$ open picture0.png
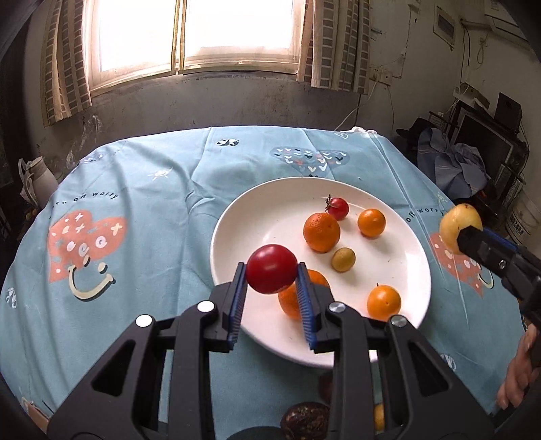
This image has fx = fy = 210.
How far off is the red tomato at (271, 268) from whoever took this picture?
About 10.9 centimeters.
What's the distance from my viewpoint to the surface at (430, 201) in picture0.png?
About 32.8 centimeters.
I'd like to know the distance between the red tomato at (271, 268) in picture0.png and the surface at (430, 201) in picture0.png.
About 39.3 centimeters.
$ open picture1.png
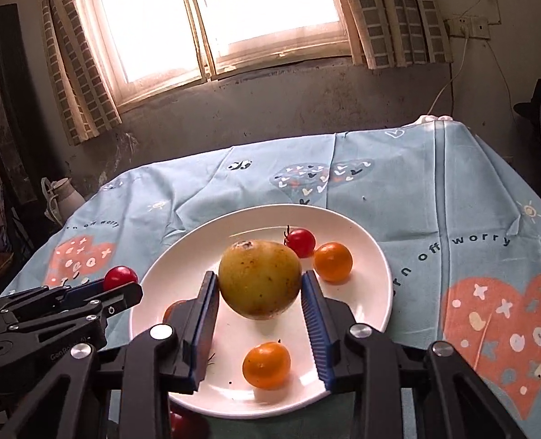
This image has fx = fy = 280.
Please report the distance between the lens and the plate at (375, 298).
About 22.2 centimeters.
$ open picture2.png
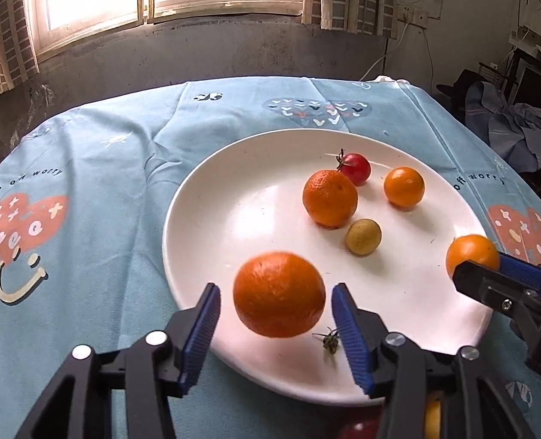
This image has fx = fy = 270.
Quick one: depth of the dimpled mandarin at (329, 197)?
About 19.4 centimeters.
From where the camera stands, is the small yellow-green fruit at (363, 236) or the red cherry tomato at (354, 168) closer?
The small yellow-green fruit.
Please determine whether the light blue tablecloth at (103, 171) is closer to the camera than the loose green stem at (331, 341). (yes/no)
No.
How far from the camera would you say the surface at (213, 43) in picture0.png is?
About 67.4 centimeters.
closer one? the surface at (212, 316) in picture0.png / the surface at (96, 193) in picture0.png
The surface at (212, 316) in picture0.png.
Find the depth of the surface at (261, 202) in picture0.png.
About 27.2 centimeters.
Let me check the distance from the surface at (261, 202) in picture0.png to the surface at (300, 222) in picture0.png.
About 5.8 centimeters.
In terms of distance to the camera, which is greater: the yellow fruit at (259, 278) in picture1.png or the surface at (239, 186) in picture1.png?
The surface at (239, 186) in picture1.png.
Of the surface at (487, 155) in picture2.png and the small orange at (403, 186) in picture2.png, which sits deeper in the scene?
The surface at (487, 155) in picture2.png.
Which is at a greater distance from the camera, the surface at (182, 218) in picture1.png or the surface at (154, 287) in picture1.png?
The surface at (182, 218) in picture1.png.
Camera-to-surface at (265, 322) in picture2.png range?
About 11.3 centimeters.
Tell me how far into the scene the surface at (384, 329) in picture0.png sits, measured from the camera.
About 6.4 centimeters.
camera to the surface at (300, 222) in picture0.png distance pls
About 27.3 centimeters.
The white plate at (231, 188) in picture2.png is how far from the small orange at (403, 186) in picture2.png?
About 15.3 centimeters.
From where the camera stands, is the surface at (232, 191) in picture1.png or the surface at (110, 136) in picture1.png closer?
The surface at (232, 191) in picture1.png.
